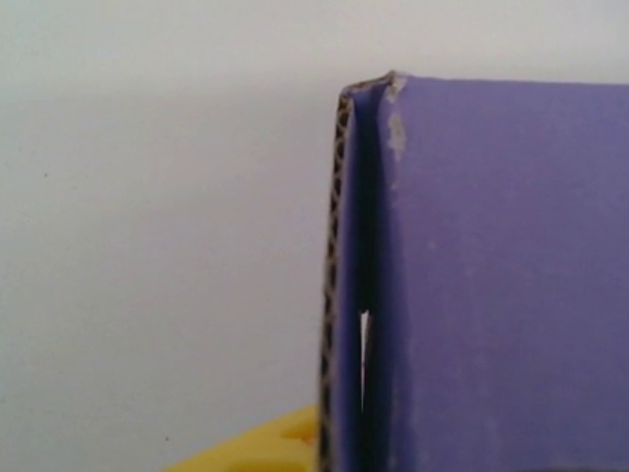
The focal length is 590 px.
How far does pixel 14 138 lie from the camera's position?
0.196 m

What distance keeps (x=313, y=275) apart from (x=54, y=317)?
0.249 ft

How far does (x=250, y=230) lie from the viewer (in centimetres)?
19.3

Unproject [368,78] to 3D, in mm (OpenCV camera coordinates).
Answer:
(21, -62, 226)

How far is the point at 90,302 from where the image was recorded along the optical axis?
0.177m

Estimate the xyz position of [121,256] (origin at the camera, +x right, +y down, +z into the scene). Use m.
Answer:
(-0.058, 0.006, 0.184)

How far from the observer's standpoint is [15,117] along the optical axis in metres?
0.199

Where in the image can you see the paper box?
(604, 275)

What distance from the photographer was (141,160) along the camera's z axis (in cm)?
19.8

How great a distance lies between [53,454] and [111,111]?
11.0 centimetres

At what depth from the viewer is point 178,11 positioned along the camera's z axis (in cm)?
22.7

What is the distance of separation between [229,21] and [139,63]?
1.55 inches

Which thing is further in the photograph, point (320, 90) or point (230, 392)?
point (320, 90)

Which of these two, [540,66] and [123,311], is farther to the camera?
[540,66]

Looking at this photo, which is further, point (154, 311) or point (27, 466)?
point (154, 311)

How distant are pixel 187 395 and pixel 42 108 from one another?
10.9 cm

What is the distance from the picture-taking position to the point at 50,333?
17.2cm

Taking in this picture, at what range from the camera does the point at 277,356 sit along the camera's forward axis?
17.7cm
